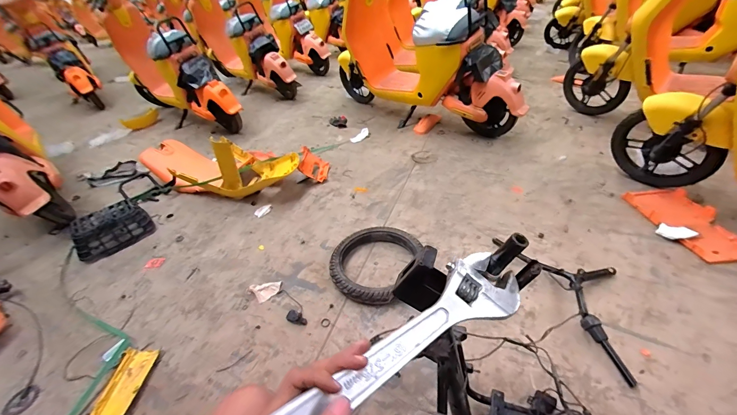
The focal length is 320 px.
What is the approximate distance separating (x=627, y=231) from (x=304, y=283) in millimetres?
1287

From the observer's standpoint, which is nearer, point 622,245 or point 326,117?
point 622,245

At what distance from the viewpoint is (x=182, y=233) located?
1419 millimetres

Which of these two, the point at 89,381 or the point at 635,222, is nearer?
the point at 89,381

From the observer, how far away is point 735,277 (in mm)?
1058

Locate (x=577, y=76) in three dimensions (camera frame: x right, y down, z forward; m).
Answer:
(1.377, -0.865, 2.100)

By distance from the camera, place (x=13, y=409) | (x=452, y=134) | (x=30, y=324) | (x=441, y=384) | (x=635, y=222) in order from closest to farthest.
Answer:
(x=441, y=384) < (x=13, y=409) < (x=30, y=324) < (x=635, y=222) < (x=452, y=134)

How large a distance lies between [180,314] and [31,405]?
409 millimetres

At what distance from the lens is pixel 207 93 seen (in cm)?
206.6

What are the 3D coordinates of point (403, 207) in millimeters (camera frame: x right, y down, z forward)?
(167, 1, 1527)

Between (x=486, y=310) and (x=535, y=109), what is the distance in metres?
2.270

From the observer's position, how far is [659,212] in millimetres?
1296

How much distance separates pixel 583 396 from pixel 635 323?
313mm

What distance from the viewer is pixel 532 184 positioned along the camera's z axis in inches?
61.35

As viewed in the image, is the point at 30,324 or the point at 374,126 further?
the point at 374,126

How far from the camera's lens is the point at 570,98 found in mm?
2155

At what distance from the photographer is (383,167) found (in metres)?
1.852

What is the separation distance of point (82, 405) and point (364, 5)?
2.238 meters

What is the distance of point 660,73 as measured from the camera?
167.4cm

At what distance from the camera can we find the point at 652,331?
3.053 feet

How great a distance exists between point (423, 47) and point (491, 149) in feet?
2.312

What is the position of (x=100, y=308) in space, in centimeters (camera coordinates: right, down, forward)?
(-98.3, 37.2, 116.8)

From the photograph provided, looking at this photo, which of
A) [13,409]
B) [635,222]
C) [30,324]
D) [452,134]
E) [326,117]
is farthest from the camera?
[326,117]
